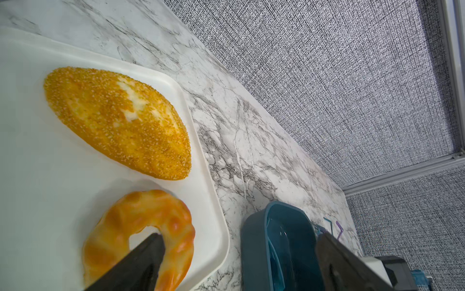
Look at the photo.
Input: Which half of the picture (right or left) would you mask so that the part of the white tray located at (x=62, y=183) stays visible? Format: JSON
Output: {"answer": "right"}
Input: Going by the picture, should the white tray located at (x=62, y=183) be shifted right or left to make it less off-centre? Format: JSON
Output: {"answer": "right"}
